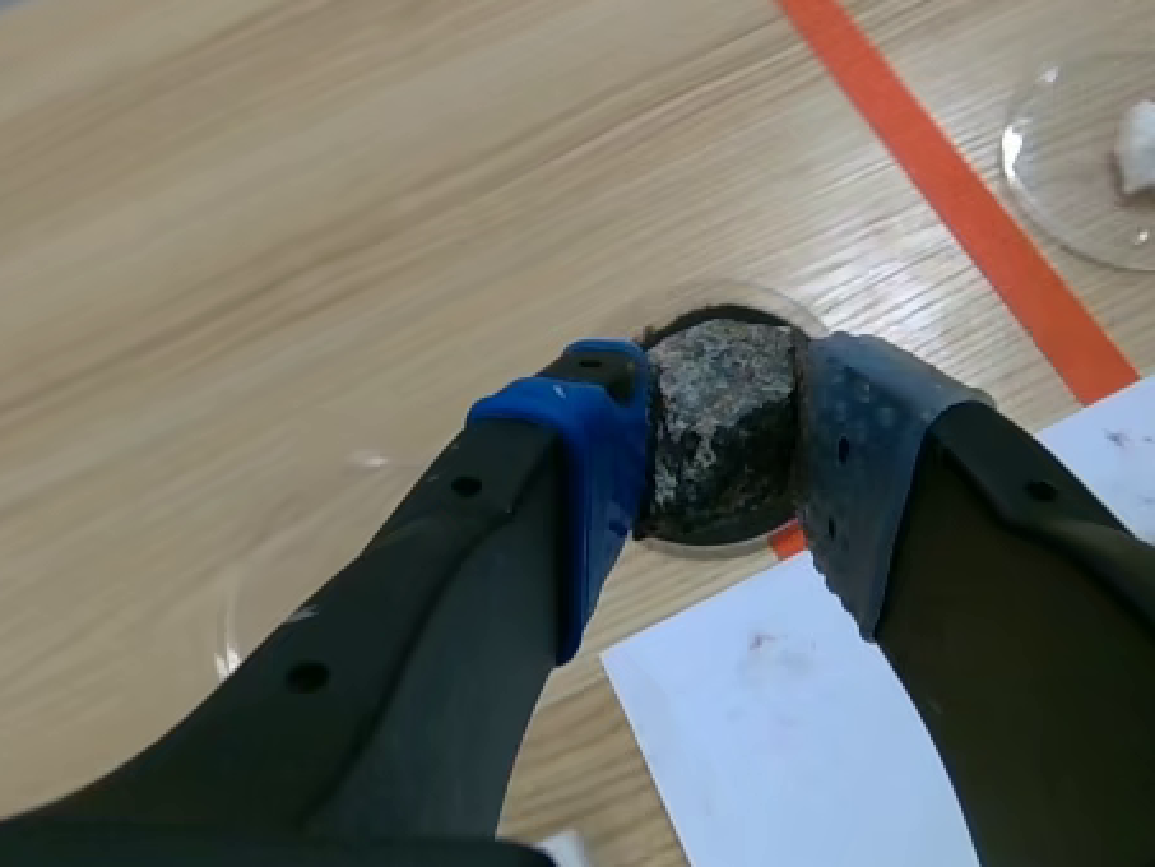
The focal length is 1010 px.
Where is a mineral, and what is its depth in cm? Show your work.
Position in the image: (725, 411)
Endpoints: (654, 422), (797, 430)
Size in the image = √((797 − 654)² + (430 − 422)²) = 143 px
True size ≈ 2.1 cm
Depth = focal length × true size / size in the image = 1010 × 2.1 / 143 = 14.8 cm
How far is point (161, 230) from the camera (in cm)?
37.8
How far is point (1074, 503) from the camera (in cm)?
10.1
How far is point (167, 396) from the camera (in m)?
0.344
